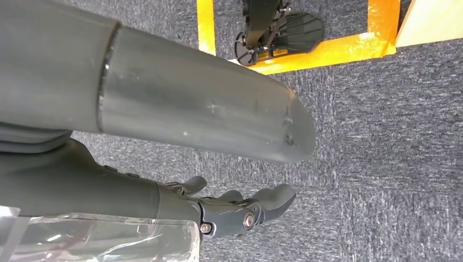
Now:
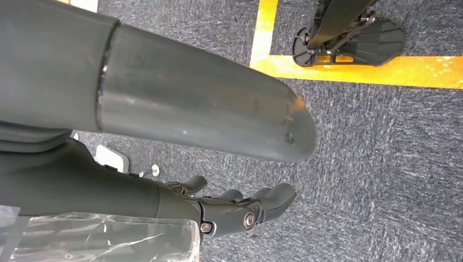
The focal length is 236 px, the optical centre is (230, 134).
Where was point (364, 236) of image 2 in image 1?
[334, 203]
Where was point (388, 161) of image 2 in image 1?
[337, 131]
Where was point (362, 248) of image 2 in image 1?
[335, 214]
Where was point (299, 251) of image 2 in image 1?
[283, 236]
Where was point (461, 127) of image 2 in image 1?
[382, 89]
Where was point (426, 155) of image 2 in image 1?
[364, 118]
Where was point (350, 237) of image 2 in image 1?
[324, 208]
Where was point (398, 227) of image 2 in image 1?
[359, 186]
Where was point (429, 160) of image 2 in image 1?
[367, 121]
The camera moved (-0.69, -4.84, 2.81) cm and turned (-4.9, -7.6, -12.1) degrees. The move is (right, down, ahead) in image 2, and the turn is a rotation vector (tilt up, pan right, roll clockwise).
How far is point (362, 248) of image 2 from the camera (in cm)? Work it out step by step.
Same point in image 1: (335, 214)
Lens distortion: small
With the camera's turn undone = (335, 214) rotated by (4.9, 7.6, 12.1) degrees = (353, 221)
Parallax in y = 221 - 248 = -27 px
Pixels from centre = 221 - 134 = 87 px
Depth = (focal length * move down - pixels from centre * move ahead) / parallax = (236 * (-4.84) - 87 * 2.81) / (-27) = (-1142.24 - 244.47) / (-27) = -1386.71 / (-27) = 51.4 cm
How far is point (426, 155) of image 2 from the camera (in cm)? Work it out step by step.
Same point in image 1: (364, 118)
Lens distortion: small
With the camera's turn undone = (364, 118) rotated by (4.9, 7.6, 12.1) degrees = (412, 130)
Parallax in y = 130 - 155 = -25 px
Pixels from centre = 130 - 134 = -4 px
Depth = (focal length * move down - pixels from centre * move ahead) / parallax = (236 * (-4.84) - (-4) * 2.81) / (-25) = (-1142.24 - (-11.24)) / (-25) = -1131 / (-25) = 45.2 cm
